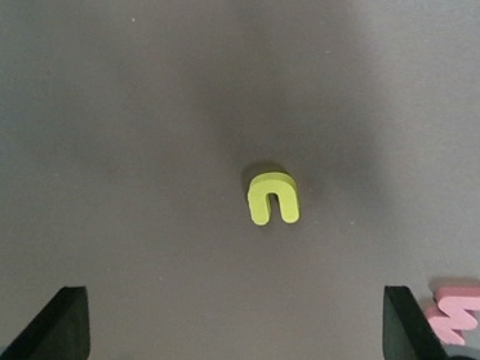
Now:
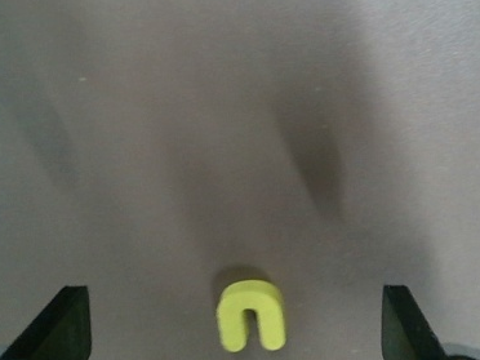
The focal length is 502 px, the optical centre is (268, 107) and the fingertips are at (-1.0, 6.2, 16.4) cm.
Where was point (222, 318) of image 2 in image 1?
[251, 200]
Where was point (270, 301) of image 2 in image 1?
[288, 187]
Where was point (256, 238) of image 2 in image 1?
[275, 140]
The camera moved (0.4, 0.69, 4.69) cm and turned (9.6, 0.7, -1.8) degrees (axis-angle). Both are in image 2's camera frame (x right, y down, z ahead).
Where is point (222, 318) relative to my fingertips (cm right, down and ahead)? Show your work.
Same point in image 1: (251, 200)
Lens distortion: small
Corrected for the turn = (251, 200) rotated by (-9.6, -0.7, 1.8) degrees = (239, 290)
Disparity in y = 290 − 318 = -28 px
Pixels from centre = 290 − 107 = 183 px
Depth = (focal length × move down − pixels from centre × move ahead) / disparity = (502 × 0.69 − 183 × 4.69) / (-28) = (346.38 − 858.27) / (-28) = -511.89 / (-28) = 18.3 cm
Right of the camera = (x − centre x) × depth / focal length = (222 − 268) × 18.3 / 502 = -1.7 cm
Down from the camera = (y − centre y) × depth / focal length = (318 − 107) × 18.3 / 502 = 7.7 cm
From the fingertips = (right, down, depth) − fingertips = (-1.7, 7.7, 18.3) − (-1.0, 6.2, 16.4) = (-0.7, 1.5, 1.9) cm
Between the fingers? no
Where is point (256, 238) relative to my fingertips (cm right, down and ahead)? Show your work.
Same point in image 1: (275, 140)
Lens distortion: small
Corrected for the turn = (275, 140) rotated by (-9.6, -0.7, 1.8) degrees = (267, 226)
Disparity in y = 226 − 238 = -12 px
Pixels from centre = 226 − 107 = 119 px
Depth = (focal length × move down − pixels from centre × move ahead) / disparity = (502 × 0.69 − 119 × 4.69) / (-12) = (346.38 − 558.11) / (-12) = -211.73 / (-12) = 17.6 cm
Right of the camera = (x − centre x) × depth / focal length = (256 − 268) × 17.6 / 502 = -0.4 cm
Down from the camera = (y − centre y) × depth / focal length = (238 − 107) × 17.6 / 502 = 4.6 cm
From the fingertips = (right, down, depth) − fingertips = (-0.4, 4.6, 17.6) − (-1.0, 6.2, 16.4) = (0.6, -1.6, 1.2) cm
Between the fingers? maybe
